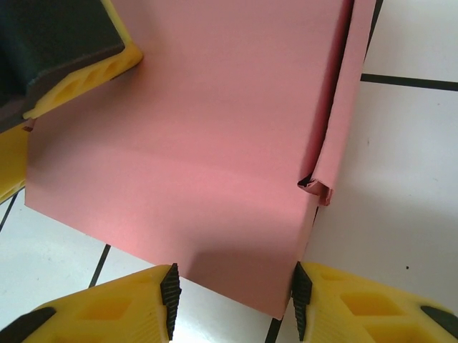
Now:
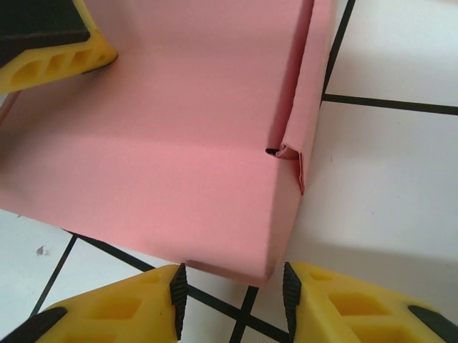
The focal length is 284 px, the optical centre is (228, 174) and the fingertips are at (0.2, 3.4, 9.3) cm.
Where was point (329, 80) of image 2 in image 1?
[366, 58]
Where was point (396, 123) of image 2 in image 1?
[435, 105]
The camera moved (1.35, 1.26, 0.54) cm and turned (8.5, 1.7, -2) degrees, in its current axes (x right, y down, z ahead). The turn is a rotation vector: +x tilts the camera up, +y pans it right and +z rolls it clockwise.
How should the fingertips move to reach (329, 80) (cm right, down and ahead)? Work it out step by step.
Match in image 1: (366, 58)
Lens distortion: small
With the camera's turn undone = (366, 58) rotated by (-8.5, -1.7, 2) degrees = (353, 110)
Parallax in y = 110 − 80 = 30 px
Pixels from centre = 110 − 174 = -64 px
Depth = (focal length × move down − pixels from centre × move ahead) / parallax = (284 × 1.26 − (-64) × 0.54) / 30 = (357.84 − (-34.56)) / 30 = 392.4 / 30 = 13.1 cm
Right of the camera = (x − centre x) × depth / focal length = (329 − 228) × 13.1 / 284 = 4.7 cm
Down from the camera = (y − centre y) × depth / focal length = (80 − 174) × 13.1 / 284 = -4.3 cm
From the fingertips = (right, down, depth) − fingertips = (4.7, -4.3, 13.1) − (0.2, 3.4, 9.3) = (4.5, -7.7, 3.8) cm
Between the fingers? no
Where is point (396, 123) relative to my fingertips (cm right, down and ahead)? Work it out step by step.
Match in image 1: (435, 105)
Lens distortion: small
With the camera's turn undone = (435, 105) rotated by (-8.5, -1.7, 2) degrees = (419, 156)
Parallax in y = 156 − 123 = 33 px
Pixels from centre = 156 − 174 = -18 px
Depth = (focal length × move down − pixels from centre × move ahead) / parallax = (284 × 1.26 − (-18) × 0.54) / 33 = (357.84 − (-9.72)) / 33 = 367.56 / 33 = 11.1 cm
Right of the camera = (x − centre x) × depth / focal length = (396 − 228) × 11.1 / 284 = 6.6 cm
Down from the camera = (y − centre y) × depth / focal length = (123 − 174) × 11.1 / 284 = -2.0 cm
From the fingertips = (right, down, depth) − fingertips = (6.6, -2.0, 11.1) − (0.2, 3.4, 9.3) = (6.4, -5.4, 1.8) cm
Between the fingers? no
